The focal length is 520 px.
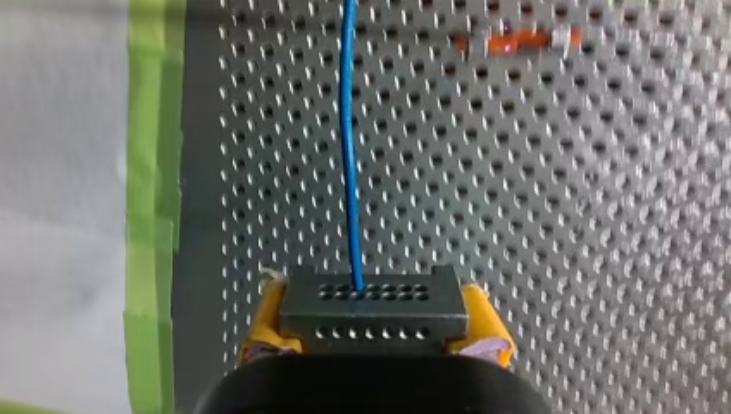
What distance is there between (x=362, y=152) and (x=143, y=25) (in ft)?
0.561

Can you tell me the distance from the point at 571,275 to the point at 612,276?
0.094 feet

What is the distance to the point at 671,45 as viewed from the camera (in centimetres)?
30.7

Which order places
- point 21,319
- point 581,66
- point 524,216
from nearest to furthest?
point 581,66 < point 524,216 < point 21,319

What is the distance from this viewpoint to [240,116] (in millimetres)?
363

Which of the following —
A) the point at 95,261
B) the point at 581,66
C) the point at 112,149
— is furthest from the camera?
the point at 95,261

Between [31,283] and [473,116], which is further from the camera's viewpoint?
[31,283]

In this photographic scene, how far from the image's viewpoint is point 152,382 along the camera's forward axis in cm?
45.8

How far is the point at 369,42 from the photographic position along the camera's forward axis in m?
0.334

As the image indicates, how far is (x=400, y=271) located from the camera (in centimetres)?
38.4

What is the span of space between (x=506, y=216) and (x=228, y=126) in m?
0.204

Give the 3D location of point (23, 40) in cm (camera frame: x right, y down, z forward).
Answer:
(-25.1, -13.2, 37.9)

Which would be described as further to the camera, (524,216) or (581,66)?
(524,216)

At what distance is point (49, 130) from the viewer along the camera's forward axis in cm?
39.9

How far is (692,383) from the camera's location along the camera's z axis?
14.86 inches

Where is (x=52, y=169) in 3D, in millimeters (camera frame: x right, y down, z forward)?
(-247, -41, 409)

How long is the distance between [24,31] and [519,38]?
1.138 ft

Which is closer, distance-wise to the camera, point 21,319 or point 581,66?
point 581,66

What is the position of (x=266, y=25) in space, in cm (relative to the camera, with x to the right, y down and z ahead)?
(-6.6, -12.8, 34.0)

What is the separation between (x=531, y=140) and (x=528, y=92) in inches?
1.23

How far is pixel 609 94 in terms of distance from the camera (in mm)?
321

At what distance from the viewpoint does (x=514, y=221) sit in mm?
359

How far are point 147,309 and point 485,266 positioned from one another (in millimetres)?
276
